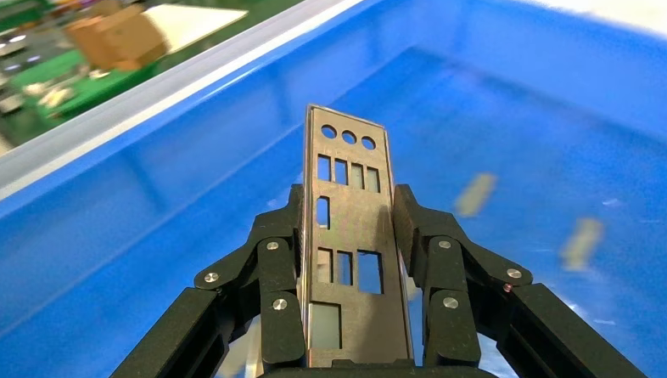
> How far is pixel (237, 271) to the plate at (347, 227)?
roughly 5.5 cm
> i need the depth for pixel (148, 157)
Estimated at 22.9 cm.
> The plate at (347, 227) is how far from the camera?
Estimated at 15.0 cm.
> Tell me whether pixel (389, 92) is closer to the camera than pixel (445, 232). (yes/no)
No
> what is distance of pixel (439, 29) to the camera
Close to 36.7 cm.
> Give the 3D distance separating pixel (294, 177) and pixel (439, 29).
I get 21.9 cm.
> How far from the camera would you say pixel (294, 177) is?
The camera is 28.1 cm from pixel (294, 177).
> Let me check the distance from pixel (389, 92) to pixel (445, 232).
Estimated: 24.3 cm.
